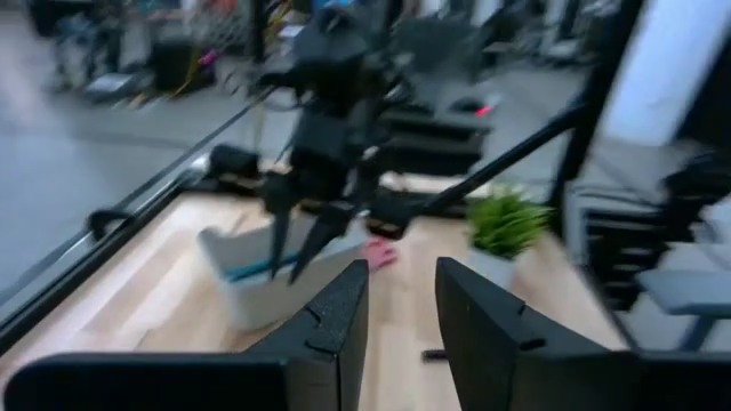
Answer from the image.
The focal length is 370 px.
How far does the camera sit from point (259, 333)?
Roughly 445 millimetres
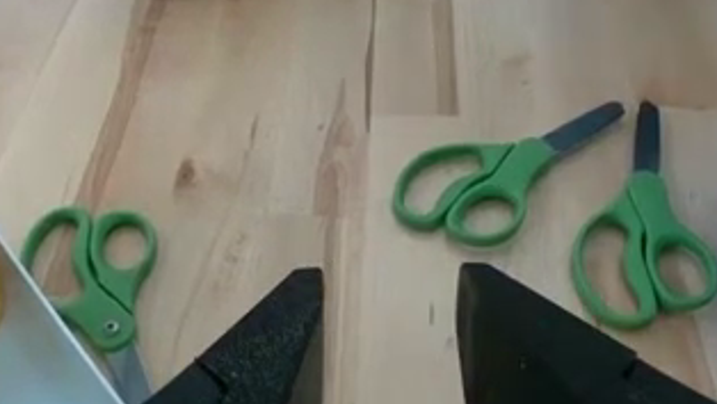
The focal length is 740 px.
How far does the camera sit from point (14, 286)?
Roughly 284 millimetres
